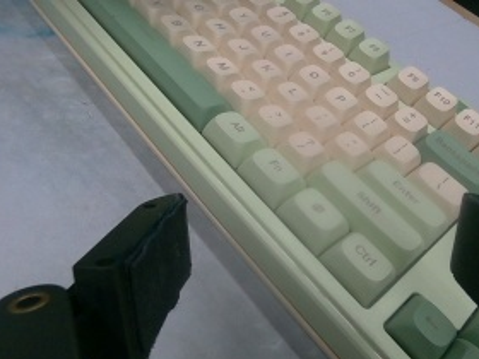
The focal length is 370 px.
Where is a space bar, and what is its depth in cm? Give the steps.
Location: (182, 84)
Edges: (142, 67), (167, 43)
Size in pixels = sqrt((167 - 142)^2 + (67 - 43)^2) = 35 px
Physical size: about 1.6 cm
Depth = focal length * physical size / size in pixels = 370 * 1.6 / 35 = 16.9 cm
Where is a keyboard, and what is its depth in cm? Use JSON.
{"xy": [329, 153], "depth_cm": 15.8}
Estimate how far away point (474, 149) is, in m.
0.181
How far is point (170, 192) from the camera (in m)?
0.156
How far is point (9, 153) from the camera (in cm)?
14.6
